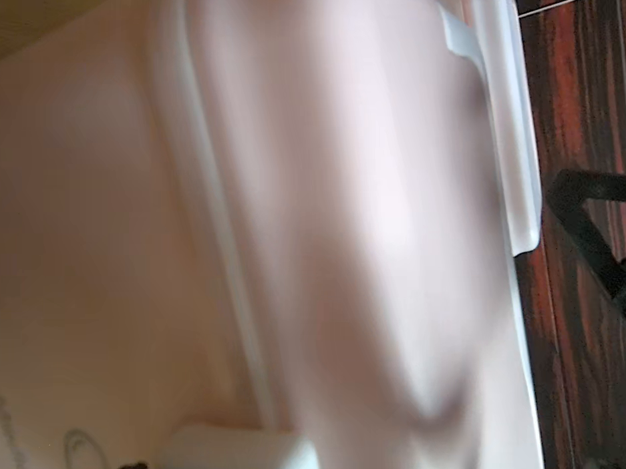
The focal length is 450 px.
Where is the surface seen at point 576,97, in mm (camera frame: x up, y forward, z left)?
(152, 500, -312)

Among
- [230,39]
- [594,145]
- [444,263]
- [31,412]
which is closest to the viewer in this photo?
[230,39]

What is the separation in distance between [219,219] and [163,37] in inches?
1.10

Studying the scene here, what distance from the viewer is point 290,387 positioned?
3.18 inches

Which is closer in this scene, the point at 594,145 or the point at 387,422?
the point at 387,422

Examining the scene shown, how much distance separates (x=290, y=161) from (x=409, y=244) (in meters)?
0.025

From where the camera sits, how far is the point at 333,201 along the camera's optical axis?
7.2 cm

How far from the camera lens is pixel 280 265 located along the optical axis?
0.249ft

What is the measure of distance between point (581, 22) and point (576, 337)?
1.198 feet

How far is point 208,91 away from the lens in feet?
0.235

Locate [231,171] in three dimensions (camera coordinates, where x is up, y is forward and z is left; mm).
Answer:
(10, 74, 12)

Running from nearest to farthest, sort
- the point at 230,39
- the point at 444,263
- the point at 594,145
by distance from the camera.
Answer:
the point at 230,39, the point at 444,263, the point at 594,145

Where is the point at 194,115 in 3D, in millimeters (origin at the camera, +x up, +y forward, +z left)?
(18, 73, 18)

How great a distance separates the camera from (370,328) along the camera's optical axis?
0.075 metres

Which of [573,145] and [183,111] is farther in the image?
[573,145]

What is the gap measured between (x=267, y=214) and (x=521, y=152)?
31.4cm

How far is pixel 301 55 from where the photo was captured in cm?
6.9

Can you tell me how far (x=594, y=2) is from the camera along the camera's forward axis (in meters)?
0.471

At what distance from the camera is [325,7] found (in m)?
0.068

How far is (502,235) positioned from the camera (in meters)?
0.138

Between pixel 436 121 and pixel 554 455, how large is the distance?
0.685 metres

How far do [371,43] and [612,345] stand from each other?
0.622 meters

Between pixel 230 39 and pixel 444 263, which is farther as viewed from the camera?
pixel 444 263
